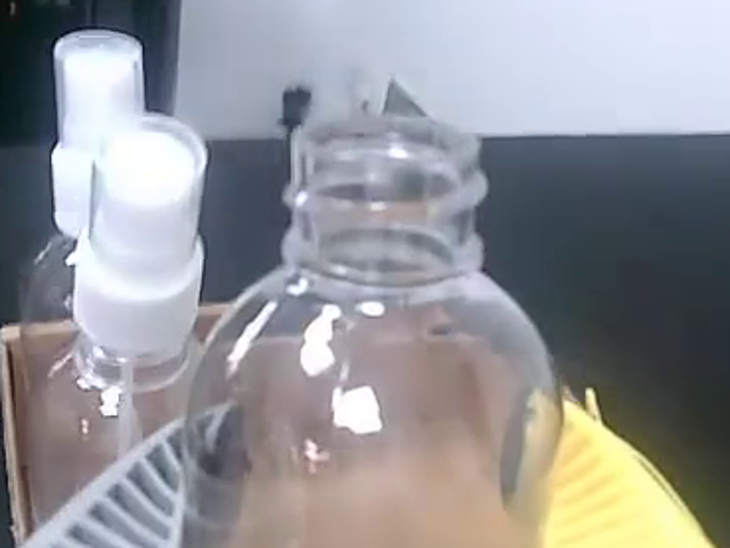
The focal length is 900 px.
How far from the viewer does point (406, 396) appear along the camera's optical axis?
92 mm

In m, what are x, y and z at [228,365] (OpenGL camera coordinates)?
(-0.015, -0.010, -0.100)

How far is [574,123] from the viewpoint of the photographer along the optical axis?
1020 millimetres

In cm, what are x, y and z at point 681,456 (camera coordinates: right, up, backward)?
(12.5, -7.2, -35.5)

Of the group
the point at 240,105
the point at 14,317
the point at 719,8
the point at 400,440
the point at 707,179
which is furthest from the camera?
the point at 240,105

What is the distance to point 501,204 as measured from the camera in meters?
0.520

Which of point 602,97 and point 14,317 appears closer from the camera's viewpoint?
point 14,317

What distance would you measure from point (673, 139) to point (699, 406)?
31.5 cm

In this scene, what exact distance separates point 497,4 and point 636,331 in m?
0.740

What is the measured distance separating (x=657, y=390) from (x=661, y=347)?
0.035 metres

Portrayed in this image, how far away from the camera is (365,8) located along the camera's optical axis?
49.70 inches

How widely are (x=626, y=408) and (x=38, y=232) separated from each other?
279 mm

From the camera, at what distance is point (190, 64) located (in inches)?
48.24

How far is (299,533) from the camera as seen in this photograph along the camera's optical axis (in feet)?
0.311

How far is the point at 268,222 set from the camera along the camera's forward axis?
0.466 metres

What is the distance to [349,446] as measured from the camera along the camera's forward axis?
92mm

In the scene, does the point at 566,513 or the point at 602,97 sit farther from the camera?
the point at 602,97

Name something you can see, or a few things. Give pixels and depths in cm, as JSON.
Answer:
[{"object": "open bottle", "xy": [357, 531], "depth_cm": 9.3}]
